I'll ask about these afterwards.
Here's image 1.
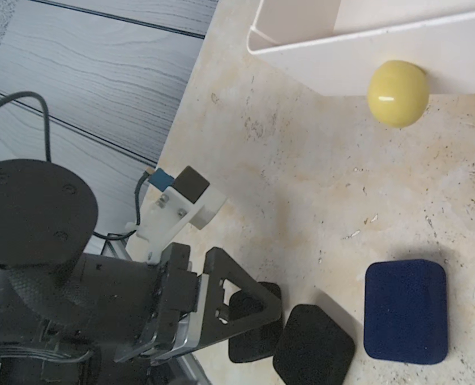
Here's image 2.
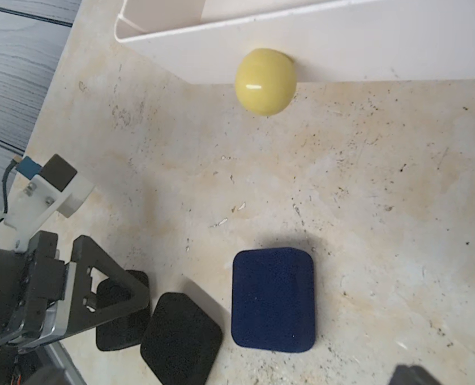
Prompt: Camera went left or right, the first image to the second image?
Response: right

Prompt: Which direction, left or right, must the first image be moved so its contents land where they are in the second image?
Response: left

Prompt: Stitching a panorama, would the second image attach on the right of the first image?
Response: yes

